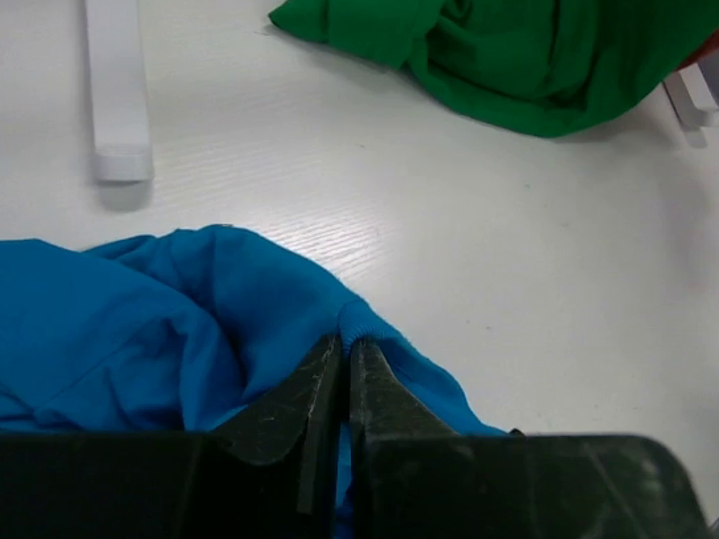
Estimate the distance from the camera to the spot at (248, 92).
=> 35.5 cm
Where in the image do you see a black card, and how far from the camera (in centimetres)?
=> This photo doesn't show any black card.
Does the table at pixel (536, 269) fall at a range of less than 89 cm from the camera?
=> Yes
